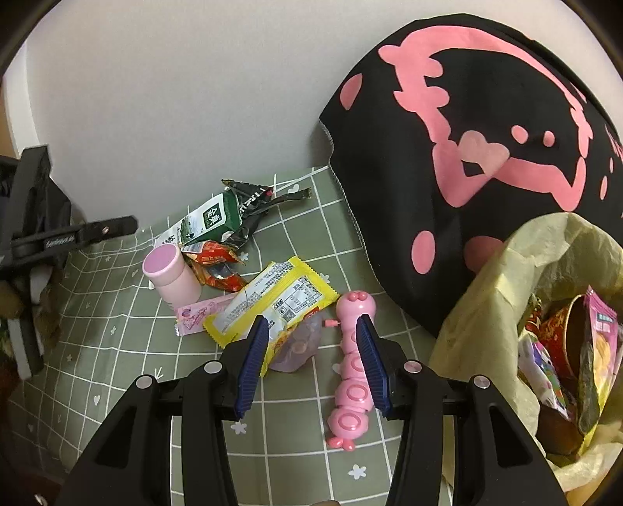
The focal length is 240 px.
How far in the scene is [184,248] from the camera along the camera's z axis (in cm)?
24.5

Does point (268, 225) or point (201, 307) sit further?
point (268, 225)

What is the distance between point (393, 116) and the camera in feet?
0.577

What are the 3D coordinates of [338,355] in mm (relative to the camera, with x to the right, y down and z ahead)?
(26, 88, 214)

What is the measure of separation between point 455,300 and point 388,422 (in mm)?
137

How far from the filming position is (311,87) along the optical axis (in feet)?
0.747

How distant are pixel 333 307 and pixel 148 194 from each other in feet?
1.071

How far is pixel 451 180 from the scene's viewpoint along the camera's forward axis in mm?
202

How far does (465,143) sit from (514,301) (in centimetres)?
16.9

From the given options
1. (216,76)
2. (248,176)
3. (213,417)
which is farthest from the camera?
(248,176)

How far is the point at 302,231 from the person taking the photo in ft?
0.834

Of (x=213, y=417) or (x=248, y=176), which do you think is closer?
(x=213, y=417)

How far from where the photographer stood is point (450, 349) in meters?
0.152

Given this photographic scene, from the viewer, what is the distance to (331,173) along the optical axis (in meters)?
0.223

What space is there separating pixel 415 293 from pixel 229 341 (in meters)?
0.173

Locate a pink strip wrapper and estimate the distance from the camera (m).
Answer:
(195, 315), 0.231 m

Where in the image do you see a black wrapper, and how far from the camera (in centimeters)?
[257, 202], 25.1 centimeters

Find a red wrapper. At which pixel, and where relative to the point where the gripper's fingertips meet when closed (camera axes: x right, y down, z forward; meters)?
(218, 269), offset (-0.096, -0.029, 0.106)

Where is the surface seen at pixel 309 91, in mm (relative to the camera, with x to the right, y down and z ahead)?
(-2, -199, 231)

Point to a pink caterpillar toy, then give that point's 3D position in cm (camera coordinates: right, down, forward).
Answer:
(352, 374), at (3.4, 9.2, 17.9)

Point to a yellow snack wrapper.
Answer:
(273,304)

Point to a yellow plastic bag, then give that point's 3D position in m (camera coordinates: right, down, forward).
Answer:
(487, 311), at (0.104, 0.030, 0.112)

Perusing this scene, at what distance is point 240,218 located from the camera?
0.255 m
